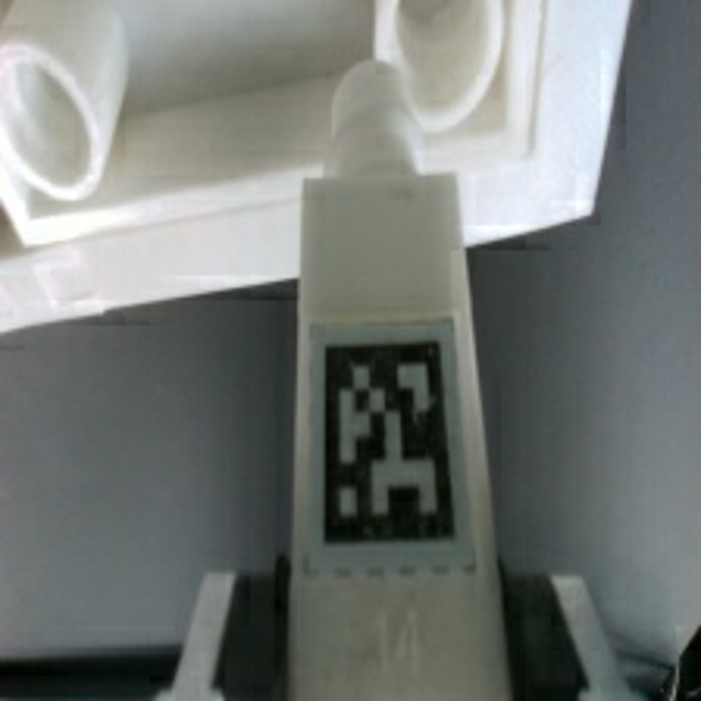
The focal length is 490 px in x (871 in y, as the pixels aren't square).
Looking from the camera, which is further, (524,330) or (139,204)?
(524,330)

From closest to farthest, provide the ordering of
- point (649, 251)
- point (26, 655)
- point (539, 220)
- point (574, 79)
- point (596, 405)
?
point (574, 79), point (539, 220), point (649, 251), point (596, 405), point (26, 655)

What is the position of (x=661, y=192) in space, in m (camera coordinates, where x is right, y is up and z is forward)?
(0.119, 0.033, 0.192)

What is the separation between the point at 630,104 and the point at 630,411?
11.8 centimetres

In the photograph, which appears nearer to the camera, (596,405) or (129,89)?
(129,89)

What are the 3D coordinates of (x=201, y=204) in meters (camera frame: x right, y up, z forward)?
(-0.050, 0.025, 0.160)

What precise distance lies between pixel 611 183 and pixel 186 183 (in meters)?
0.156

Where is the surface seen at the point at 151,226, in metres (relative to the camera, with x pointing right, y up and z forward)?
(-0.068, 0.022, 0.165)

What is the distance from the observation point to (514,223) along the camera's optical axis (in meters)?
0.161

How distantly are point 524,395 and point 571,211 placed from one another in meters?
0.105

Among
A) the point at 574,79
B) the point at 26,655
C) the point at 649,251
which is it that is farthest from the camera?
the point at 26,655

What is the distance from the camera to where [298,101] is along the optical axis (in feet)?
0.541

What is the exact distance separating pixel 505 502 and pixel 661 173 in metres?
0.151

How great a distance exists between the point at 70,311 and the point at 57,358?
0.074m

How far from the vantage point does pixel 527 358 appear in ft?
0.788

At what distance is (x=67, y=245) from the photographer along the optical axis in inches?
6.63

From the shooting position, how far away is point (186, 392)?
0.843ft

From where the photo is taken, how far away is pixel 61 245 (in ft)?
0.553

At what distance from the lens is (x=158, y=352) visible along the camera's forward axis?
0.242 m

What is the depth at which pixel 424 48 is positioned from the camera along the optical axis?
0.145m

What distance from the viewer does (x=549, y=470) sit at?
287 mm

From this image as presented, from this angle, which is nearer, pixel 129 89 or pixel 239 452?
pixel 129 89
